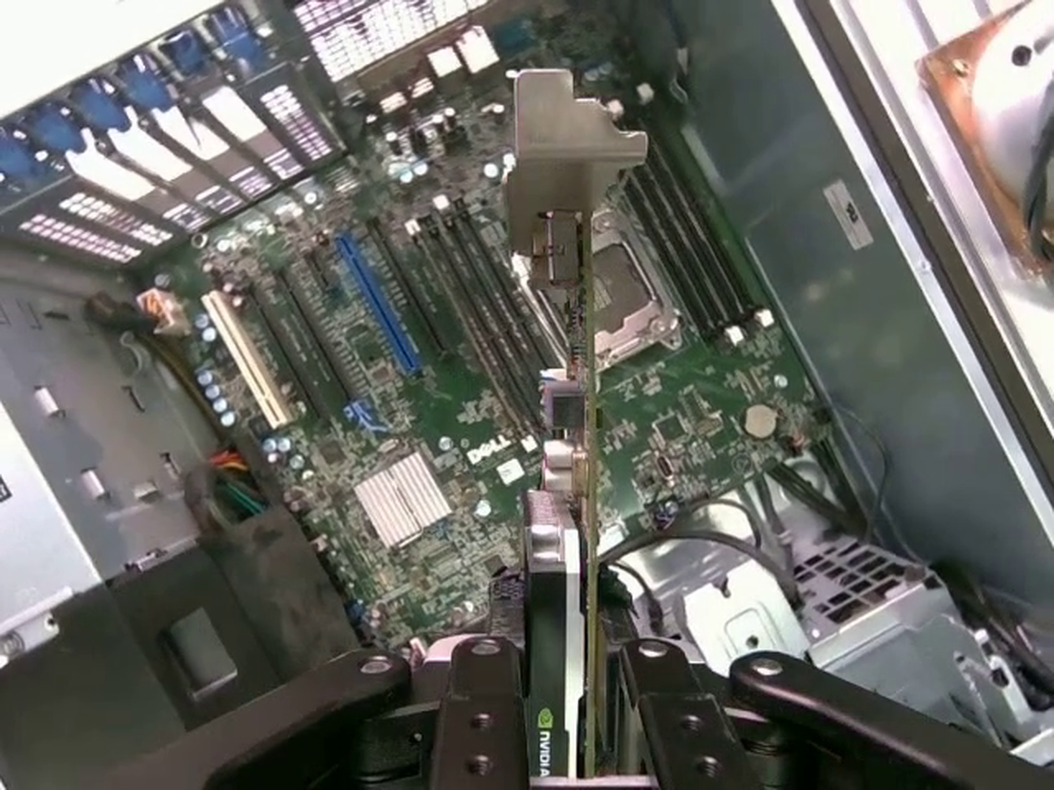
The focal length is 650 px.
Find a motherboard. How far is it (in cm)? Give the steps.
Location: (371, 344)
Opposite edges: (246, 462), (713, 198)
Size in the image = √((713 − 246)² + (462 − 198)²) = 536 px
Physical size ≈ 31.6 cm
Distance from the camera = focal length × physical size / size in the image = 650 × 31.6 / 536 = 38.3 cm
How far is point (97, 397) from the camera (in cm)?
29.9
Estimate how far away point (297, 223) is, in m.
0.386
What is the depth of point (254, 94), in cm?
28.6
